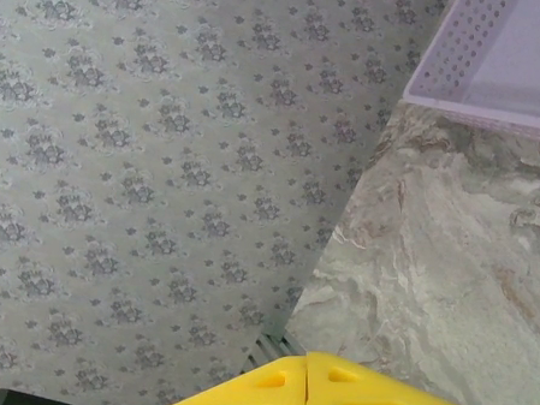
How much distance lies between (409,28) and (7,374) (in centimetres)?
82.2

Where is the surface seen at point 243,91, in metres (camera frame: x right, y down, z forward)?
(-0.039, -0.167, 0.714)

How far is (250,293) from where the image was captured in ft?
2.58

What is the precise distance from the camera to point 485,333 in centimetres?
44.7

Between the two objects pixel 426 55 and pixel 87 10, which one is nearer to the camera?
pixel 426 55

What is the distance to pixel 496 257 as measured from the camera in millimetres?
470

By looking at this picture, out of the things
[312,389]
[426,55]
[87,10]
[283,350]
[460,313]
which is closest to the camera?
[312,389]

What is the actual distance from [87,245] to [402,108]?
1.678ft

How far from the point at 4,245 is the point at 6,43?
259 mm

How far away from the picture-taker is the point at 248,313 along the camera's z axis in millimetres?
794

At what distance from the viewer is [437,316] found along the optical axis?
0.51 meters

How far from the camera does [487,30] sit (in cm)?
59.1

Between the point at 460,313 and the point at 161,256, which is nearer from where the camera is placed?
the point at 460,313

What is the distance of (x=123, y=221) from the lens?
0.69 m

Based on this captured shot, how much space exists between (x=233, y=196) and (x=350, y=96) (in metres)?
0.26

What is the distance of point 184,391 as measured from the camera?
0.78m

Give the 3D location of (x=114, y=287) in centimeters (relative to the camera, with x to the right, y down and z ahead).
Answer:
(-22.7, 12.5, 70.5)

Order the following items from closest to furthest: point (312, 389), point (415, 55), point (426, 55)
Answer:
point (312, 389)
point (426, 55)
point (415, 55)

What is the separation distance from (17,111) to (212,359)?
473 mm

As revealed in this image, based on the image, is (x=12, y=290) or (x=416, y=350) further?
(x=12, y=290)

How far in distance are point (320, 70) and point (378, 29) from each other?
12.8 centimetres

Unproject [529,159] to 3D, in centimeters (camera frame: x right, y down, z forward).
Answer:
(27.8, -4.6, 48.4)

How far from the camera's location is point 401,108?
2.387 feet
